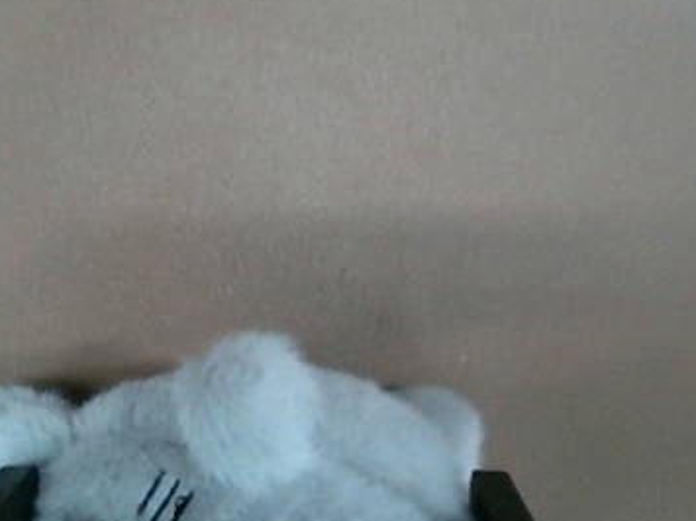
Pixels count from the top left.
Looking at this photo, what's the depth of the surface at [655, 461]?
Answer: 0.237 metres.
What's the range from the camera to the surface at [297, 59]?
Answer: 0.185 metres.
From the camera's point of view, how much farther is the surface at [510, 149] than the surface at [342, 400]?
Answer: 0.067 metres.
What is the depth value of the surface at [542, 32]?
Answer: 0.214 metres.
